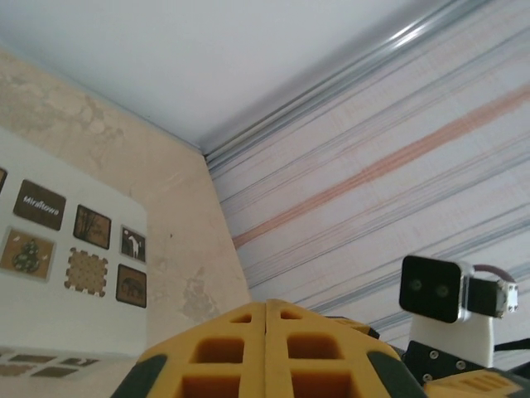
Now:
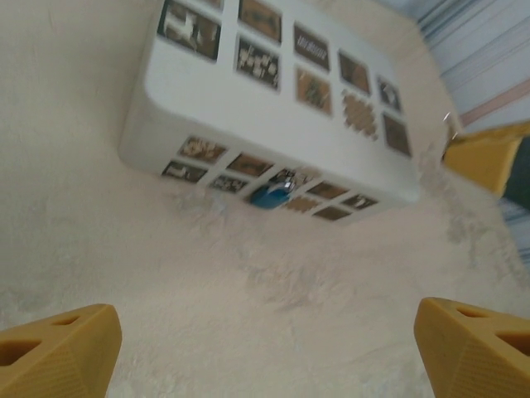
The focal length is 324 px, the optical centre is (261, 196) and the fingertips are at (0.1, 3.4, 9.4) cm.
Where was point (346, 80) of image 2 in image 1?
[78, 237]
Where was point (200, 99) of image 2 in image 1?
out of view
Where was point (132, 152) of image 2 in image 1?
out of view
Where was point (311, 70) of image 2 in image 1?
[31, 230]
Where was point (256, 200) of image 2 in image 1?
out of view
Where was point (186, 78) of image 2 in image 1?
out of view
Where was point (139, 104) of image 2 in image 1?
out of view
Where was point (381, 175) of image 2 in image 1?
[99, 335]
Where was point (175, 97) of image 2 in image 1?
out of view
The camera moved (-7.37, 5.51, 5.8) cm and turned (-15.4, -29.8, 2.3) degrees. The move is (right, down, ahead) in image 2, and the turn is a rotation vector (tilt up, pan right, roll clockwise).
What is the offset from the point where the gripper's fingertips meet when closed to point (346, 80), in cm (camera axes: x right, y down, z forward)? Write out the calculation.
Same point in image 1: (78, 237)
Lens distortion: small
Without the rotation = (78, 237) rotated by (15.4, 29.8, -2.3) degrees = (263, 151)
Shift in x = 263 − 346 = -83 px
Pixels from centre = 263 − 261 = 2 px
Depth = (focal length × move right − pixels from centre × move ahead) / shift = (324 × (-7.37) − 2 × 5.8) / (-83) = (-2387.88 − 11.6) / (-83) = -2399.48 / (-83) = 28.9 cm
Right of the camera ≈ 7.6 cm
Down from the camera ≈ -10.5 cm
Offset = (right, down, depth) − fingertips = (7.6, -10.5, 28.9) − (0.1, 3.4, 9.4) = (7.5, -13.9, 19.5) cm
Between the fingers? no
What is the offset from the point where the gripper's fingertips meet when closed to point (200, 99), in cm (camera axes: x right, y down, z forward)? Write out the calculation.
Same point in image 1: out of view, so can't triangulate
Depth by eye ≈ 19.1 cm
Right of the camera = (x − centre x) × depth / focal length = (200 − 261) × 19.1 / 324 = -3.6 cm
Down from the camera = (y − centre y) × depth / focal length = (99 − 196) × 19.1 / 324 = -5.7 cm
Offset = (right, down, depth) − fingertips = (-3.6, -5.7, 19.1) − (0.1, 3.4, 9.4) = (-3.7, -9.1, 9.7) cm
Between the fingers? no
